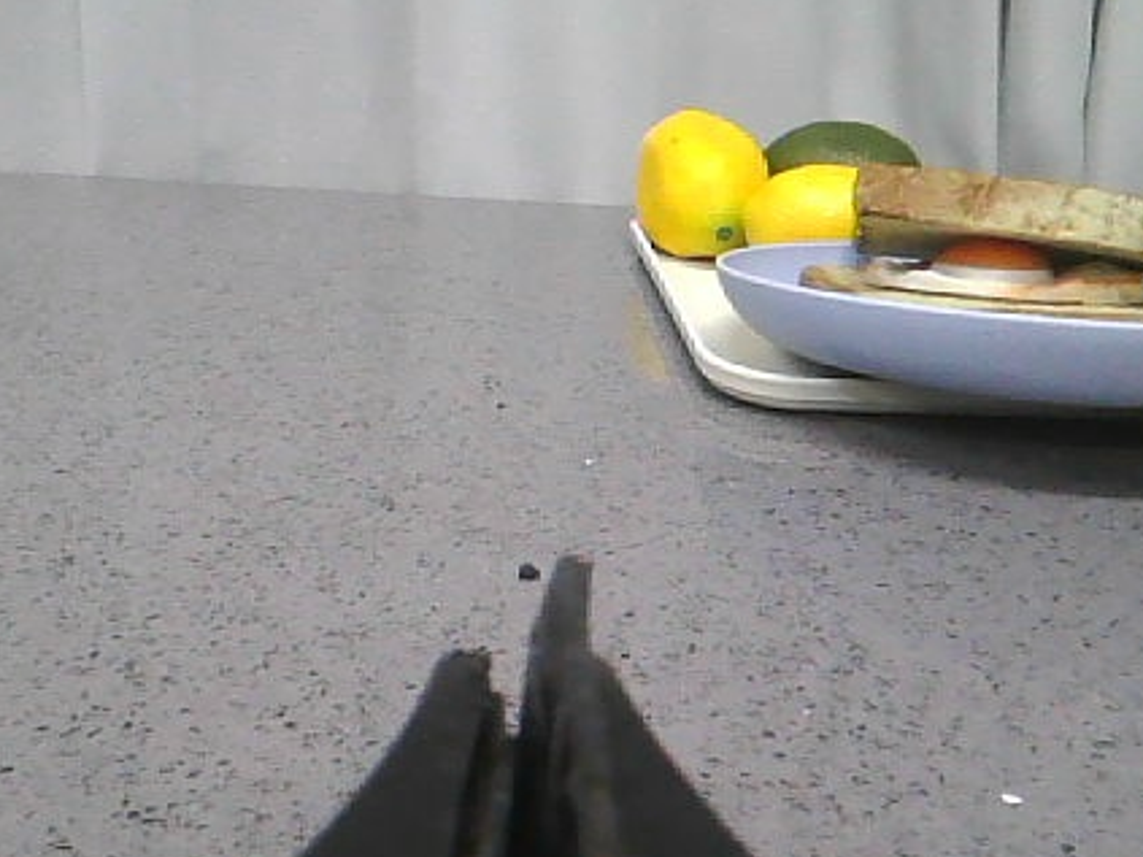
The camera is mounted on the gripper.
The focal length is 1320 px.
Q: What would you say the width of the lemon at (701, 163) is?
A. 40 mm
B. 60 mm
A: B
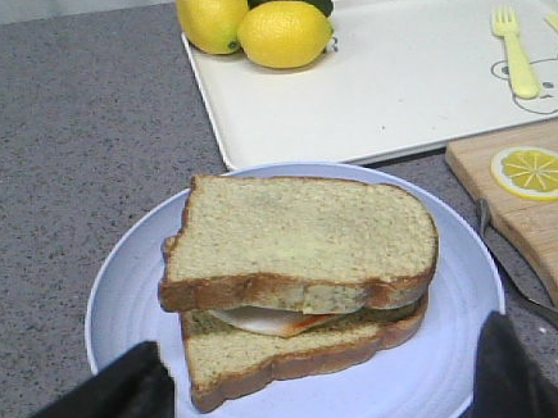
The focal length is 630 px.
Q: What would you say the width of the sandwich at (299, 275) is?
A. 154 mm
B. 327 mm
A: A
